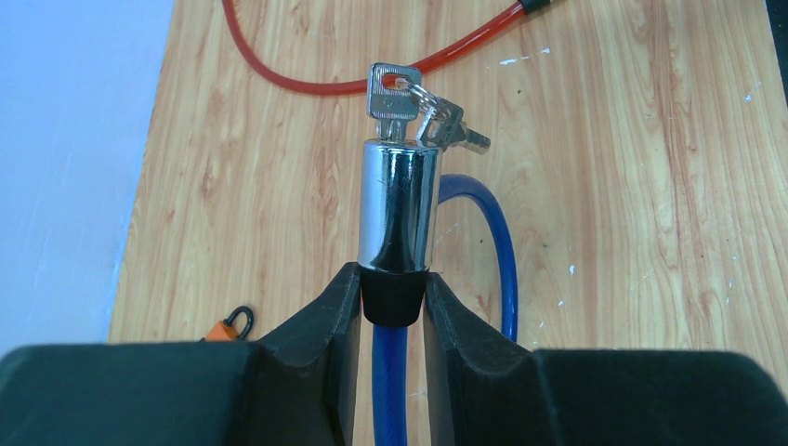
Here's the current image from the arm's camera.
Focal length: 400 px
(1) how long the chrome cylinder in real life
(Unit: centimetres) Roughly is fine. Format: JSON
Solution: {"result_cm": 4}
(2) teleop here, will the chrome cylinder fit between the pads at 4 cm open? Format: JSON
Solution: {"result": true}
